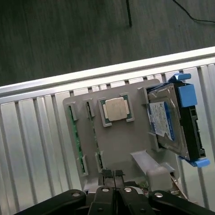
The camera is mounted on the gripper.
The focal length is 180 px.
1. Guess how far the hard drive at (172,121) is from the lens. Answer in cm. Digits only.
24.8
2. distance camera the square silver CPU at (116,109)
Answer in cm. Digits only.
35.5
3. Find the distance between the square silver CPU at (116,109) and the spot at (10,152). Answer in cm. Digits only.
24.1
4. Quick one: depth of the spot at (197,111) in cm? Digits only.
38.2
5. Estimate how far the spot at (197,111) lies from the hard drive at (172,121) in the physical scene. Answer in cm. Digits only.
16.9
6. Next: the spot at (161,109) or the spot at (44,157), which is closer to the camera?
spot at (161,109)
